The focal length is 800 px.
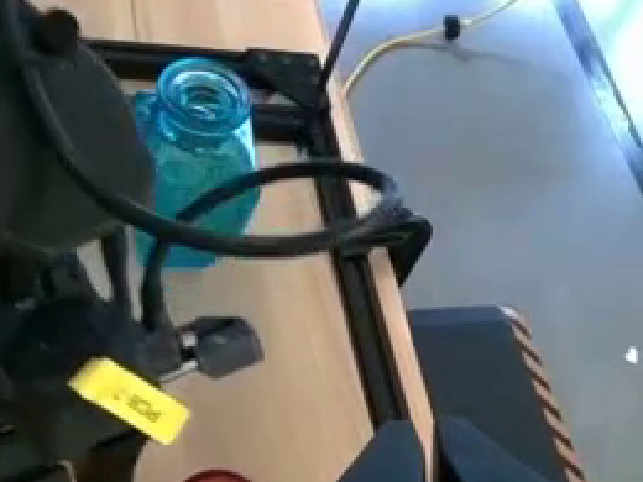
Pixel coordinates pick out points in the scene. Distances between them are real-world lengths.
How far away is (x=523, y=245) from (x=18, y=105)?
5.646ft

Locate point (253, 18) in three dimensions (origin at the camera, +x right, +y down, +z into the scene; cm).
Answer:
(-5.6, -18.5, 69.8)

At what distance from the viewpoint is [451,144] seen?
6.560 feet

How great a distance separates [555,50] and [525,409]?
119.8 centimetres

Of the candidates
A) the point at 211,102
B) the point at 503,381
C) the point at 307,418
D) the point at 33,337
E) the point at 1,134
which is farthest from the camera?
the point at 503,381

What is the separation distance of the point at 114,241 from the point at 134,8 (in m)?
0.429

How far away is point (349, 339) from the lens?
503 millimetres

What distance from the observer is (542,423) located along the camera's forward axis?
5.162 ft

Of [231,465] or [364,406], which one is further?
[364,406]

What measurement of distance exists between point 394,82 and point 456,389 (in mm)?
863

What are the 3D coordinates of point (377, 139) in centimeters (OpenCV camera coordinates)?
(13.5, -23.7, 194.1)

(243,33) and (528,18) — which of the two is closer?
(243,33)

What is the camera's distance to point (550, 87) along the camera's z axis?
7.351 feet

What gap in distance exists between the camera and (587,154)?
211.9cm

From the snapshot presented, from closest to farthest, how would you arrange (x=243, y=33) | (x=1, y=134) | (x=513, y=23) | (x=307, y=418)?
(x=1, y=134), (x=307, y=418), (x=243, y=33), (x=513, y=23)

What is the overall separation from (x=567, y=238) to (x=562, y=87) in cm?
54.5

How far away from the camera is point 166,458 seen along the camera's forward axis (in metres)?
0.422

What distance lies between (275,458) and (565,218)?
1646 millimetres

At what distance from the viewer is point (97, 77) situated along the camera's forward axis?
25.2 cm

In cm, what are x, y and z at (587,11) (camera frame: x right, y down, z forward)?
(82.0, -70.3, 251.0)

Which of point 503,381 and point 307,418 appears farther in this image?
point 503,381

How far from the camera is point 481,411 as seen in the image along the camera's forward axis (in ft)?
5.097

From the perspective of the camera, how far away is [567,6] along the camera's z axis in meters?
2.502
